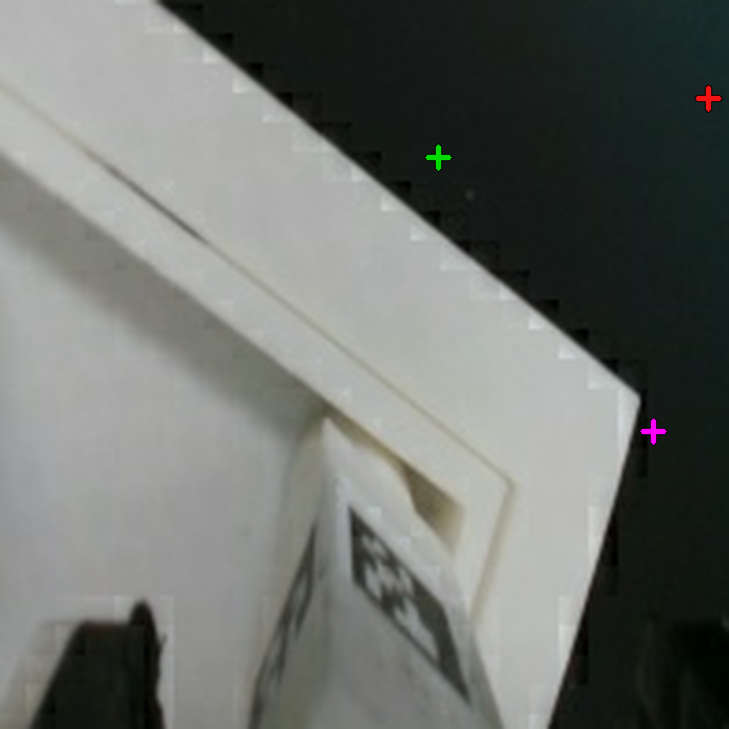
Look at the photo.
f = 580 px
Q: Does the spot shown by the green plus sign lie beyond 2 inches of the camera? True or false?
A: True
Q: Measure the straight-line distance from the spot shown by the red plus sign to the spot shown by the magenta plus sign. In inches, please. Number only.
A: 2.0
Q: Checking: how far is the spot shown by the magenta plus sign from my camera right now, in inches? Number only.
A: 6.2
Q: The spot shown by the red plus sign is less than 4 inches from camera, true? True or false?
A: False
